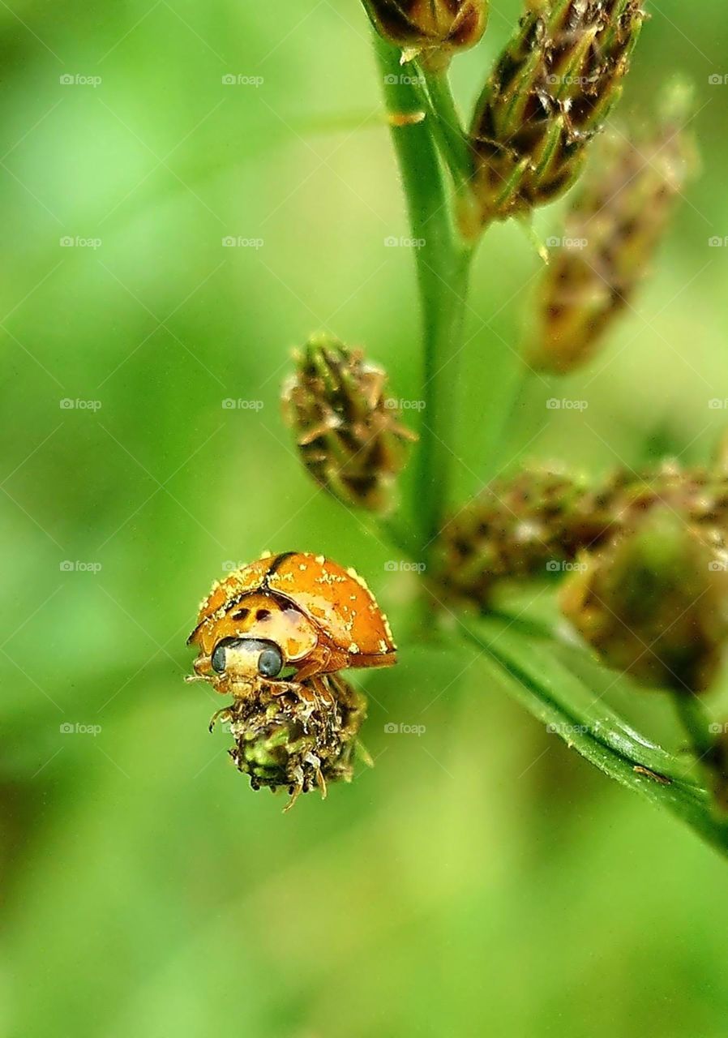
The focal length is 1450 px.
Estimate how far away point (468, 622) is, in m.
0.035
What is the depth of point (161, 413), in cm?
4.5
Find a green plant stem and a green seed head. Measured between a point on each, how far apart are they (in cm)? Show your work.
Green plant stem: at (433, 293), depth ≈ 3.3 cm
Green seed head: at (609, 239), depth ≈ 3.5 cm
Difference in the image plane ≈ 0.5 cm
Depth difference = 3.5 − 3.3 = 0.2 cm
Straight-line distance = √(difference in the image plane² + depth difference²) = √(0.5² + 0.2²) = 0.5 cm
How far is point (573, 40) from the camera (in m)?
0.029
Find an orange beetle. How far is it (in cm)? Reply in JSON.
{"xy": [287, 624], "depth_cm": 3.4}
